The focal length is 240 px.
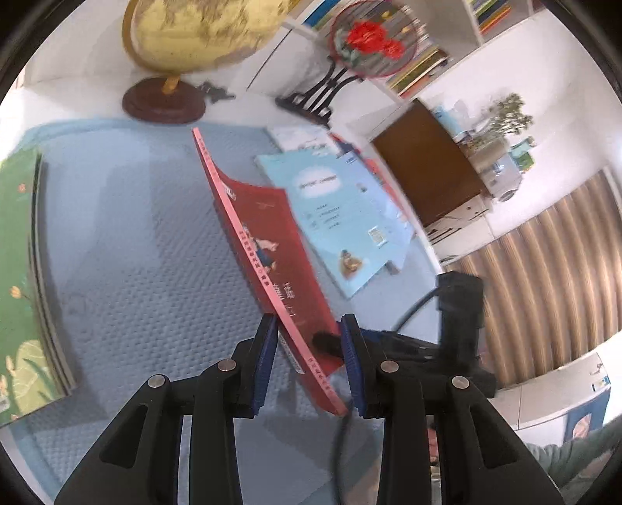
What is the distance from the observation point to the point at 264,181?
298 mm

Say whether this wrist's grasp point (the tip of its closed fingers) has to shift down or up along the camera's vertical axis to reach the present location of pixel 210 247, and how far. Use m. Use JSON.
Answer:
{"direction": "up", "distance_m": 0.046}

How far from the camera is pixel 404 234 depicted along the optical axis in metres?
0.449

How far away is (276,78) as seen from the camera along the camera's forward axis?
41.3 centimetres

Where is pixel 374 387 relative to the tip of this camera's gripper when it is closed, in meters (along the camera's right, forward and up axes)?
(0.023, -0.060, -0.009)

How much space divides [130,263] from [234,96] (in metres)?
0.381

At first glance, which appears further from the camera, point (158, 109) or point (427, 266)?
point (427, 266)

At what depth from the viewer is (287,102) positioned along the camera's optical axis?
0.453 metres

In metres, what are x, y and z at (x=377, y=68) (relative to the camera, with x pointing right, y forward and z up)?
(0.157, 0.398, 0.433)

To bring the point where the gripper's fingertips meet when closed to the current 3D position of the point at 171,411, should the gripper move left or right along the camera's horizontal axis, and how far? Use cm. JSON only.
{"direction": "left", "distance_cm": 4.4}

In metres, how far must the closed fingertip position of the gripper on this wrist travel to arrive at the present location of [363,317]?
0.193

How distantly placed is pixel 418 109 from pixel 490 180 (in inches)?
29.24

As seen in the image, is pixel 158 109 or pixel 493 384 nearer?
pixel 493 384

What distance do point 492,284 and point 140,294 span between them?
7.098 ft

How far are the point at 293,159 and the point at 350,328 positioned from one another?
11.84 inches

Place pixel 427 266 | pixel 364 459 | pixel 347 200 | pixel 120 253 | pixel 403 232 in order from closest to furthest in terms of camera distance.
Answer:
pixel 120 253 < pixel 364 459 < pixel 347 200 < pixel 403 232 < pixel 427 266

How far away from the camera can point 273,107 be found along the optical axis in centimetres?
43.4

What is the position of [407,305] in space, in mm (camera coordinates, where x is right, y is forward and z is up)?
(174, 391, -82)

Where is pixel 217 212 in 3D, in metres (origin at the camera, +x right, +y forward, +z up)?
(-0.094, 0.231, 0.048)

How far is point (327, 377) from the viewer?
229 millimetres

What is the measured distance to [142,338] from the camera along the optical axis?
14.0cm

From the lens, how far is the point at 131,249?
160 mm

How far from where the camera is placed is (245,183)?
0.266 metres

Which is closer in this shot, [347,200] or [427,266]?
[347,200]

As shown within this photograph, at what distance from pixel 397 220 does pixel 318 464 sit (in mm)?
432

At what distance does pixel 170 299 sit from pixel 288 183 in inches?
8.59

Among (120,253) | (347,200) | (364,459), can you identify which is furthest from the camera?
(347,200)
